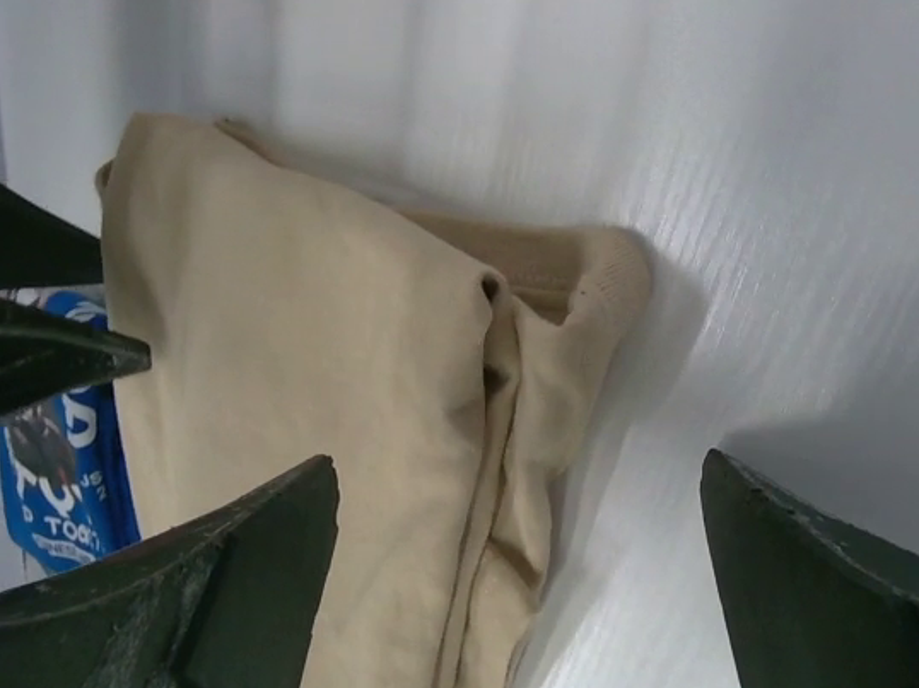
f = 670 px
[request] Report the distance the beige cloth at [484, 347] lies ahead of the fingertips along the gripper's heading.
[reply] approx. 26 millimetres
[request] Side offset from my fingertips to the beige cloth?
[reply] 9 millimetres to the left
